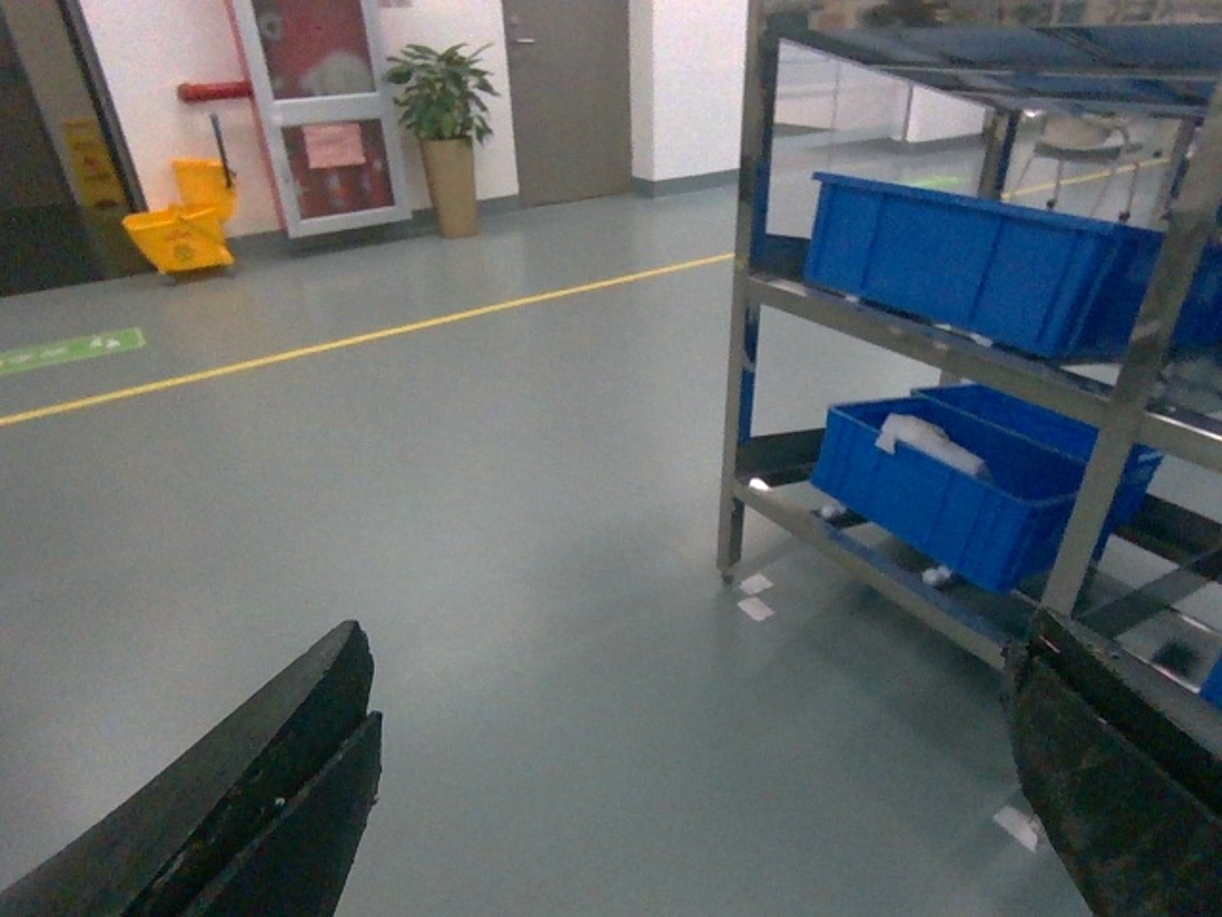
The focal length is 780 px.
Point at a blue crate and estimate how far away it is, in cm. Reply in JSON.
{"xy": [1051, 285], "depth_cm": 96.9}
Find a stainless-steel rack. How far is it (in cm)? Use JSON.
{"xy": [1012, 56], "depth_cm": 102.9}
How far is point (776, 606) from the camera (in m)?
1.60
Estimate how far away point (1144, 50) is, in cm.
87.8
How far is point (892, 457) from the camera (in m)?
1.34
